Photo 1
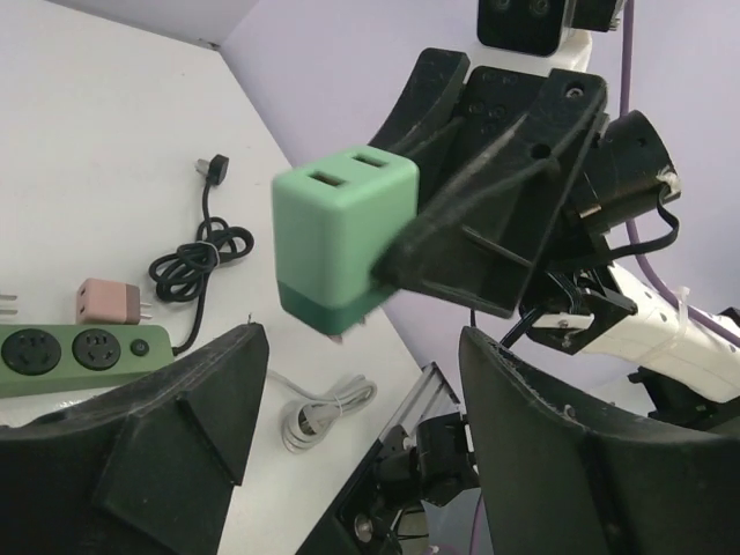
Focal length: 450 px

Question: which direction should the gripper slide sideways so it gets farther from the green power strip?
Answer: right

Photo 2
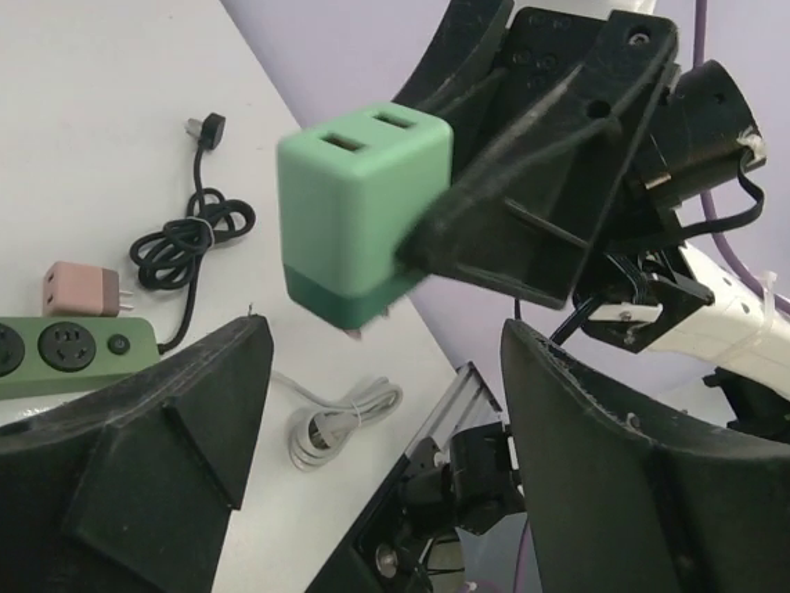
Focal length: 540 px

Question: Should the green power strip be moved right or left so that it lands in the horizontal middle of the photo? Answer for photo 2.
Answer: right

